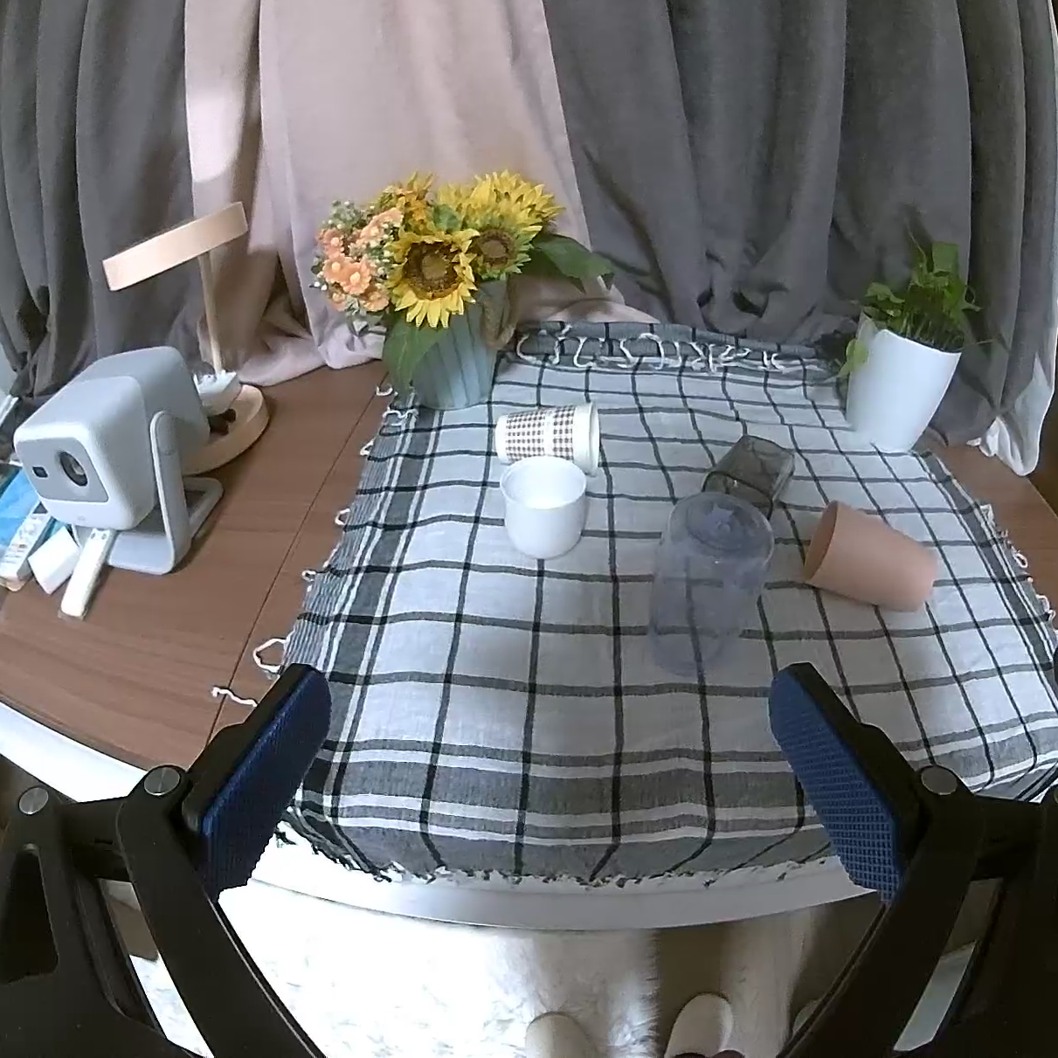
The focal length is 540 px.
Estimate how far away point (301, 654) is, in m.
0.372
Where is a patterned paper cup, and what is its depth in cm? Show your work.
Position in the image: (567, 432)
Edges: (495, 439), (598, 439)
Apparent size = 598 - 495 = 103 px
Physical size ≈ 9.9 cm
Depth = focal length × physical size / apparent size = 540 × 9.9 / 103 = 51.9 cm
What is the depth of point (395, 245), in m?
0.422
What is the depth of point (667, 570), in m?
0.315
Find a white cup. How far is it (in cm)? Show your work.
Position in the image: (543, 492)
Edges: (540, 456), (551, 557)
Apparent size = √((551 - 540)² + (557 - 456)²) = 102 px
Physical size ≈ 8.5 cm
Depth = focal length × physical size / apparent size = 540 × 8.5 / 102 = 45.0 cm
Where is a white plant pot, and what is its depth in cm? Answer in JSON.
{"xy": [897, 389], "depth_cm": 52.8}
